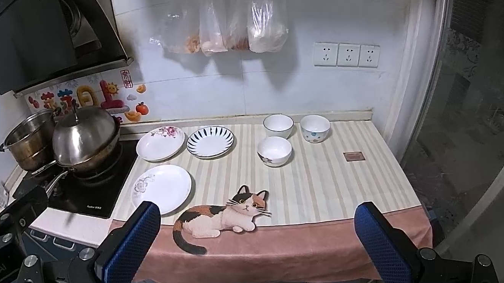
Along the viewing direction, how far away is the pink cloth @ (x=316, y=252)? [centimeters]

51.5 cm

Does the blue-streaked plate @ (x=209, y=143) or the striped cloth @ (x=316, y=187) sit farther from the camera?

the blue-streaked plate

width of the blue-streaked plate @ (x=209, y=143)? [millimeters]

175 mm

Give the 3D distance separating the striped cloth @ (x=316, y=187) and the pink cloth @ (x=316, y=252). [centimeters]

21.2 cm

